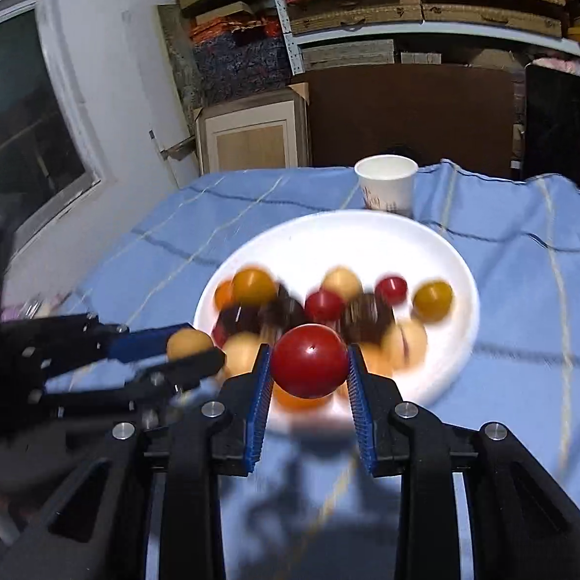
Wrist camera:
Suppose the white paper cup and the red tomato at (x=310, y=364) traded containers that were each made to measure. Which would end up not fitting, the red tomato at (x=310, y=364) or the white paper cup?
=> the white paper cup
With the camera turning rightward, would whatever is at the centre of the current view leave the shot earlier or later than the white paper cup?
=> earlier
If a claw at its widest opening fit the red tomato at (x=310, y=364) with no room to spare, could it pick up the white paper cup?
=> no
Which of the red tomato at (x=310, y=364) or the white paper cup would a wiper moving upward from the image's bottom border reach sooner?
=> the red tomato
